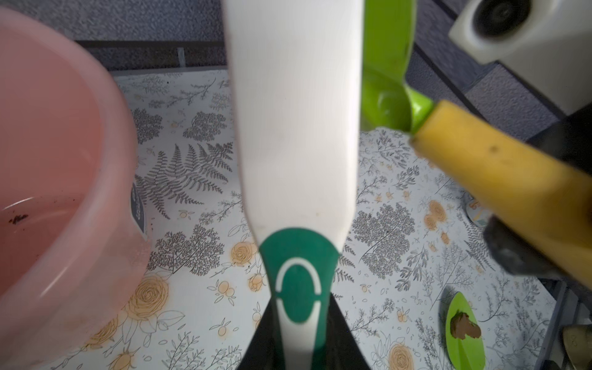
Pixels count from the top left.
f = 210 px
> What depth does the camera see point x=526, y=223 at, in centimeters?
6 centimeters
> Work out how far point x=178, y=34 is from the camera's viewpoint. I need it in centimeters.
37 centimeters
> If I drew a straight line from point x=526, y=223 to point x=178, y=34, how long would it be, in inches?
19 inches
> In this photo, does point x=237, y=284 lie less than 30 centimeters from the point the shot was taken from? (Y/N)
Y
